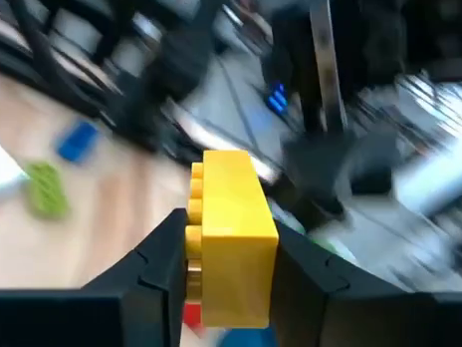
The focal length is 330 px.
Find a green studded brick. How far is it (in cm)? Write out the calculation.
Position in the image: (47, 197)
Edge pixels: (28, 195), (60, 187)
Apparent span = sqrt((60 - 28)^2 + (195 - 187)^2) = 33 px
Actual span: about 3.3 cm
Distance = focal length * actual span / apparent span = 330 * 3.3 / 33 = 33.0 cm
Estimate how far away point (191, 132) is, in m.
0.657
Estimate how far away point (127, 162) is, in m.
0.476
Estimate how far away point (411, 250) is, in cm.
373.1
